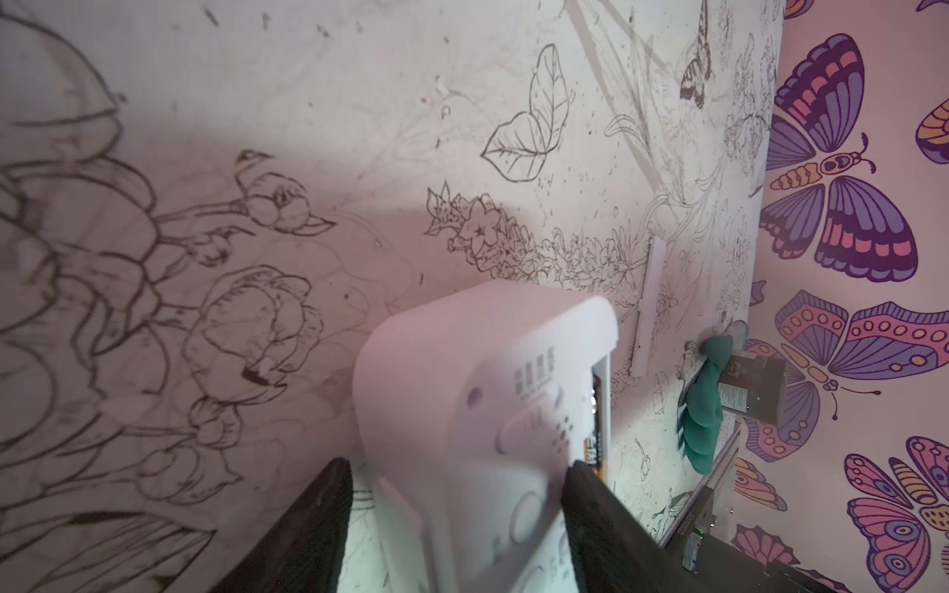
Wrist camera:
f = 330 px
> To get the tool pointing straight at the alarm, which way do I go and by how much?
Right 0.0 inches; up 1.7 inches.
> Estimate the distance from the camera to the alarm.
2.6 inches.
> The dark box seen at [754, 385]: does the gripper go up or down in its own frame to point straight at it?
Down.
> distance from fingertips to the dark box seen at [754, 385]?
16.4 inches.
